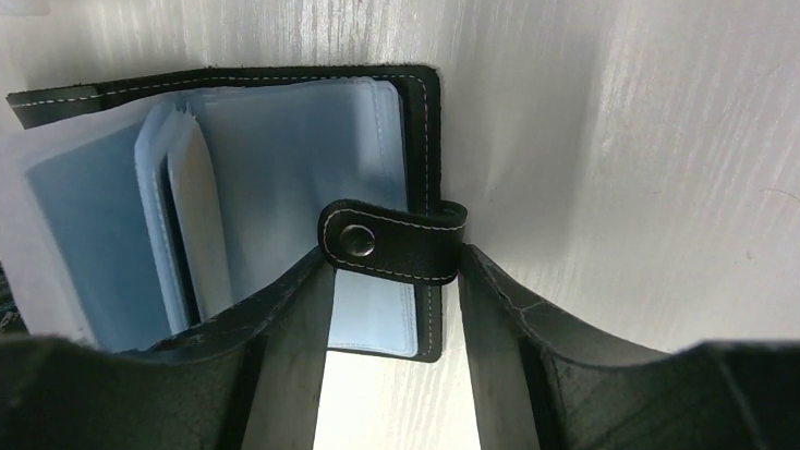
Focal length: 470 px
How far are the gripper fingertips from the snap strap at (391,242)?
2.4 cm
